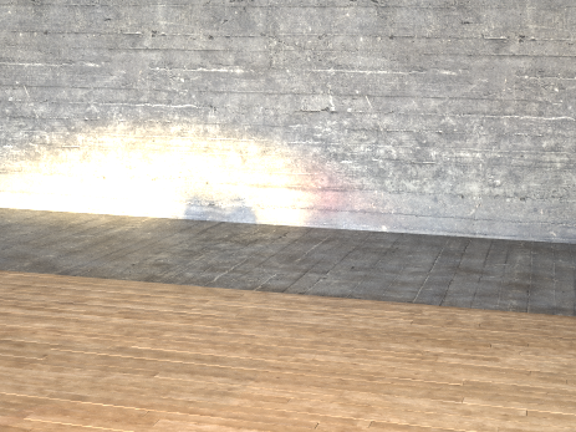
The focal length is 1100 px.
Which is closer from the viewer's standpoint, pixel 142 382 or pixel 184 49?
pixel 142 382

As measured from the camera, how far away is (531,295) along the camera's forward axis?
656 centimetres

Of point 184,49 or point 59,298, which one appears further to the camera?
point 184,49

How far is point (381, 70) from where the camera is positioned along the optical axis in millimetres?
8713

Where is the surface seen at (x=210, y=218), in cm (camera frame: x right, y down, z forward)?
(-64, 2, 919)

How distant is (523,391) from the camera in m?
4.36

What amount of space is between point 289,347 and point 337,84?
14.0 feet

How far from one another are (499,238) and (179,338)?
4274 millimetres

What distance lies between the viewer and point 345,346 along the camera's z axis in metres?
4.93

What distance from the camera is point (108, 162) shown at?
9.33 metres

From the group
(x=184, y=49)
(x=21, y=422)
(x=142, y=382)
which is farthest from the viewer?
(x=184, y=49)

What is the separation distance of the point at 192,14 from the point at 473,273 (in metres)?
3.35

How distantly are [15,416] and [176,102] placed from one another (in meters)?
5.53

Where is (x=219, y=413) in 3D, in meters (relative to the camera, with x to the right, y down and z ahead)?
(-0.24, 0.68, 3.95)

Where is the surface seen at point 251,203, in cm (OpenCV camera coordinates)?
(-30, -11, 909)

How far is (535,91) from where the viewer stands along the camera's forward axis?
8.47 meters

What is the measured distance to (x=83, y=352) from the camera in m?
4.67

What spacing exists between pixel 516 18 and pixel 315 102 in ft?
5.62

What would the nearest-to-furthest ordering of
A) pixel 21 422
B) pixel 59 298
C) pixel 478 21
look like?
1. pixel 21 422
2. pixel 59 298
3. pixel 478 21

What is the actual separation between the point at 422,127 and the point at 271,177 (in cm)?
129

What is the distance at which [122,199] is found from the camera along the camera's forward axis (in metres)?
9.35

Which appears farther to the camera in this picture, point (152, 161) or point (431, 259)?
point (152, 161)

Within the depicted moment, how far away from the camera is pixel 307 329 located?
522cm
